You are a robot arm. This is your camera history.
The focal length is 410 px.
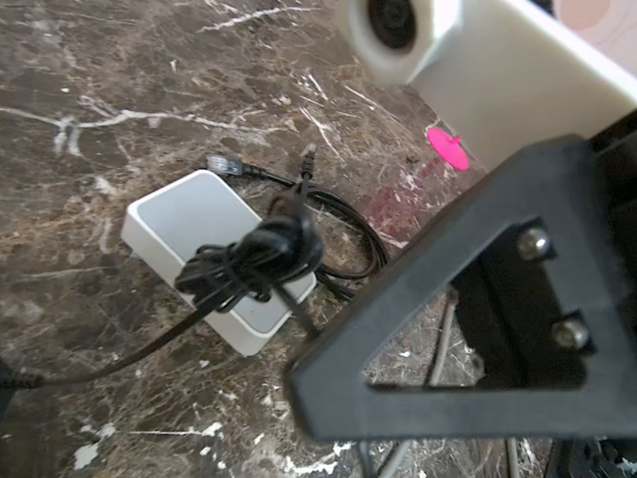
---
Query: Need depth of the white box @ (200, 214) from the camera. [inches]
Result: approximately 10.0 in
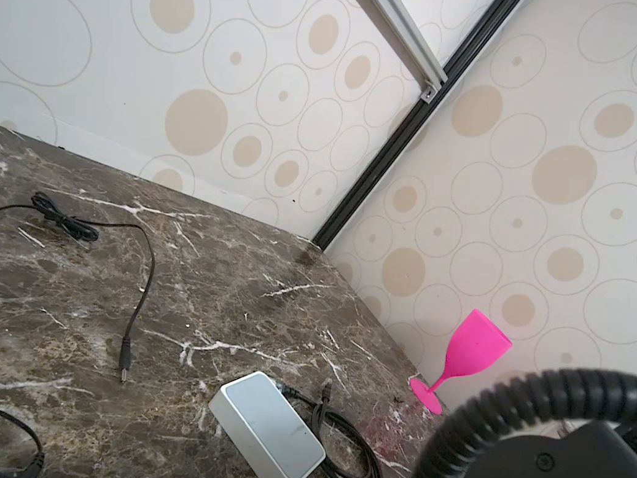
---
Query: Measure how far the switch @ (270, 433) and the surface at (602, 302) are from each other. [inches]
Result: approximately 25.3 in
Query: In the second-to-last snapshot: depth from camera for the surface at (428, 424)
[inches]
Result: approximately 3.3 in
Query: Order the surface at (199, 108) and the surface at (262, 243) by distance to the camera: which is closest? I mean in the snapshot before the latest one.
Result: the surface at (262, 243)
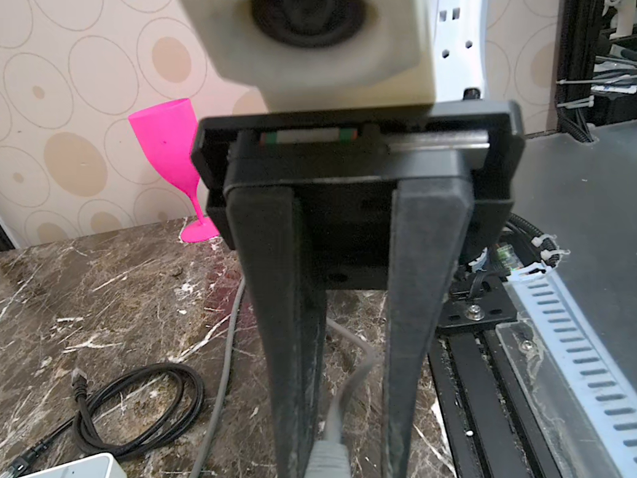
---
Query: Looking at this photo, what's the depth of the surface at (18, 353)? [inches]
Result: approximately 18.0 in
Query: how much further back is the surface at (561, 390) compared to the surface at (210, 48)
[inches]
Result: approximately 8.2 in
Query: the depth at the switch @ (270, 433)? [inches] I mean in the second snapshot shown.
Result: approximately 13.7 in
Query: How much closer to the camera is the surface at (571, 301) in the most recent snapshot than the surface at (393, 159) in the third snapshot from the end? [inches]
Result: 5.4 in
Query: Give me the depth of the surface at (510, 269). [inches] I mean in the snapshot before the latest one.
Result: approximately 31.3 in
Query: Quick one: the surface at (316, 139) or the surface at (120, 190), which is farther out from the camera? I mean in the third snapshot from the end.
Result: the surface at (316, 139)
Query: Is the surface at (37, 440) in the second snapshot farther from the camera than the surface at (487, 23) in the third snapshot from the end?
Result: yes
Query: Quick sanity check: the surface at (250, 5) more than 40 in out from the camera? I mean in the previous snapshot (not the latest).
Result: no
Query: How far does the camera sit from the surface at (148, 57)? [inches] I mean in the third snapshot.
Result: approximately 26.0 in
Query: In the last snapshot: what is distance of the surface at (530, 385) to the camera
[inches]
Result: approximately 11.2 in
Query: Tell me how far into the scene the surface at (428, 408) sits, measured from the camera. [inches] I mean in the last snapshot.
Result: approximately 11.4 in
